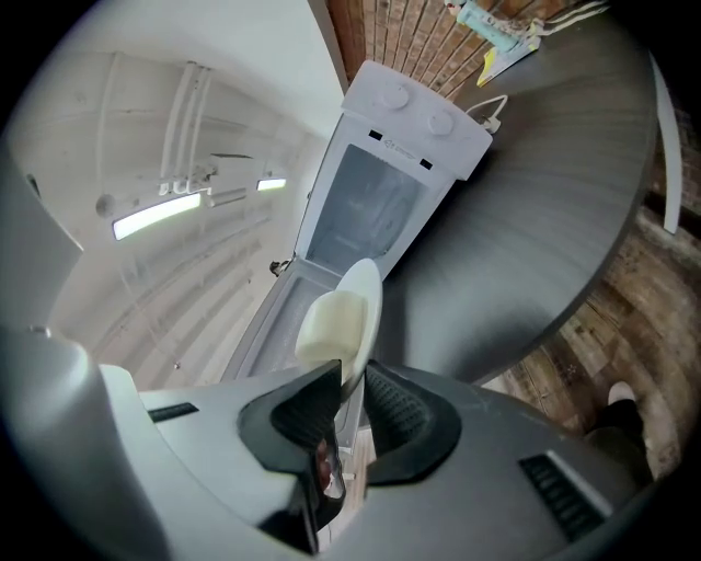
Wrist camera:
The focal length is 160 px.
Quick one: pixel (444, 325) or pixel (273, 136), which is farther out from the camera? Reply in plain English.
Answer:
Pixel (273, 136), by depth.
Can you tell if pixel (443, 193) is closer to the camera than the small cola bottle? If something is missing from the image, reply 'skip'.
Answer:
skip
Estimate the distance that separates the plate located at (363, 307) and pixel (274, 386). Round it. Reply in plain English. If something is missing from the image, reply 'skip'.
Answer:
It comes to 0.08 meters.
